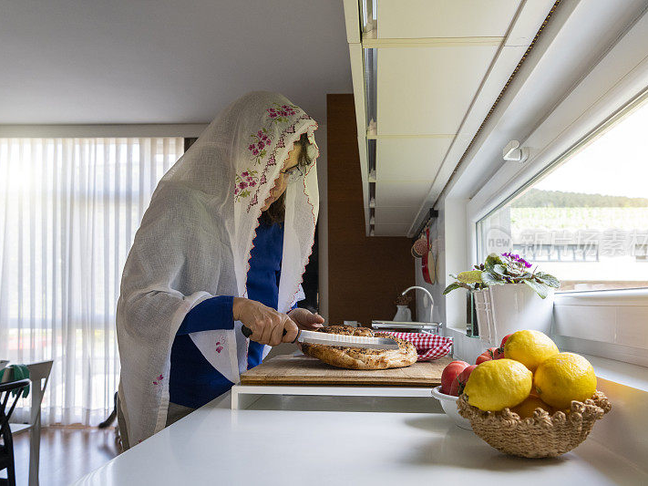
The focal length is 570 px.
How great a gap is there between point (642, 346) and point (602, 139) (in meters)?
0.39

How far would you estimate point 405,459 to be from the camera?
2.29ft

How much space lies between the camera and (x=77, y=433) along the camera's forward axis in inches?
175

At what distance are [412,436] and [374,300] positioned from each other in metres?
3.03

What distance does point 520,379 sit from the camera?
642mm

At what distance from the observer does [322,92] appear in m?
4.09

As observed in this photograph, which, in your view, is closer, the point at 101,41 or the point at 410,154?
the point at 410,154

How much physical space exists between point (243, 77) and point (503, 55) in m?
3.15

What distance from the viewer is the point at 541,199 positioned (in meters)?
1.44

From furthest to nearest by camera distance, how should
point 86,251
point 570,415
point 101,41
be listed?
point 86,251, point 101,41, point 570,415

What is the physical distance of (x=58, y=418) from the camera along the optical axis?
4686 millimetres

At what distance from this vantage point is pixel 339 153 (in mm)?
3865

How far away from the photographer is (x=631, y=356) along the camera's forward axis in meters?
0.94

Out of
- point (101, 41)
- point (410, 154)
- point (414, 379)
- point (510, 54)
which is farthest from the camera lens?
point (101, 41)

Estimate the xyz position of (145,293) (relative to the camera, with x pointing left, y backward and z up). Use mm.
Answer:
(394, -1263, -111)

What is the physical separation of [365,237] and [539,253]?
8.05ft

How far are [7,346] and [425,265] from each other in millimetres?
3715

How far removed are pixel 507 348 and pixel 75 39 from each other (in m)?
3.24

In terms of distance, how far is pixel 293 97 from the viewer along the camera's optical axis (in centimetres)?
418

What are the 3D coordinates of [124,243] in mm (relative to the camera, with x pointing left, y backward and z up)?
(1676, -4811, 0)

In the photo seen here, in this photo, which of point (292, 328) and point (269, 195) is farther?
point (269, 195)

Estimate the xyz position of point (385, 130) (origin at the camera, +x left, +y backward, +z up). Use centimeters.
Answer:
(-14, -130, 25)
